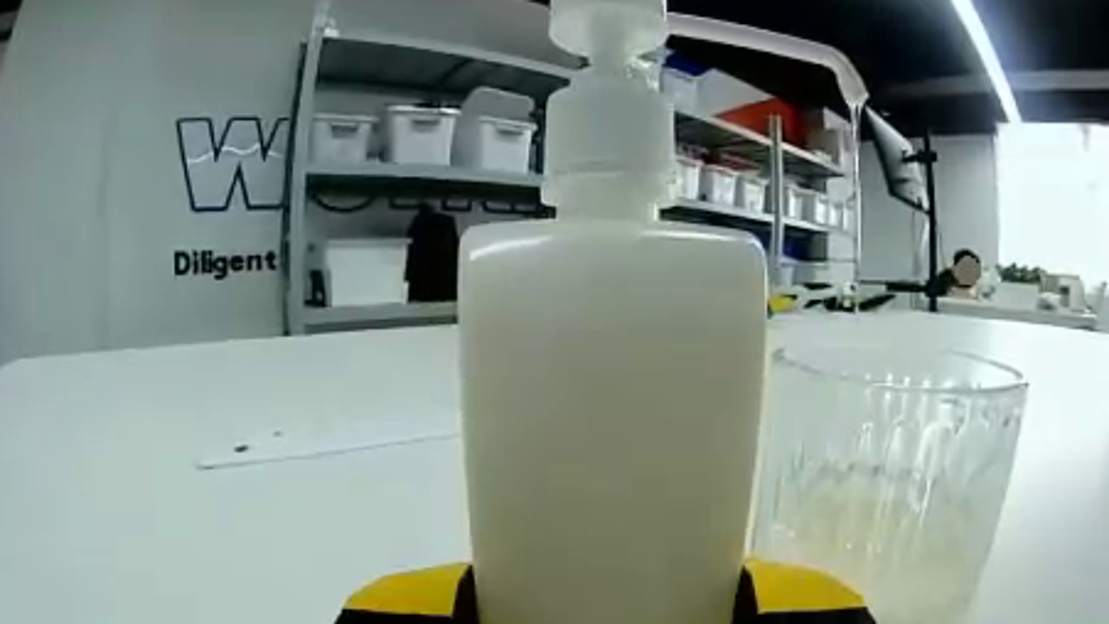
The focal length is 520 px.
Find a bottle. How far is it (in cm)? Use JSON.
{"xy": [613, 320], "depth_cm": 8.8}
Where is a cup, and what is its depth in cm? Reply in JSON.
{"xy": [891, 443], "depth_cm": 10.6}
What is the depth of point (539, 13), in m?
2.710
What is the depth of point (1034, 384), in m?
0.444
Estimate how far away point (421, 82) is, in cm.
215.3
